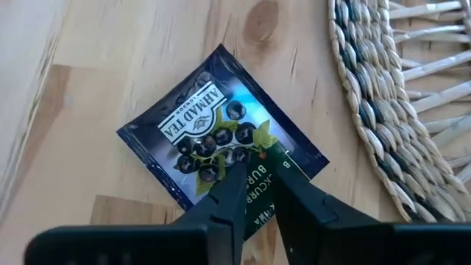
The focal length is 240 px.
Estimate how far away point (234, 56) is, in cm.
10.4
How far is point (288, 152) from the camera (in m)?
0.10
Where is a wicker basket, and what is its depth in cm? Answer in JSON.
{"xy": [427, 191], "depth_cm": 9.3}
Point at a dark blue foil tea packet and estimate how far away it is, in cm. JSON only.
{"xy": [216, 125], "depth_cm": 9.9}
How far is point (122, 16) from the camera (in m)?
0.11
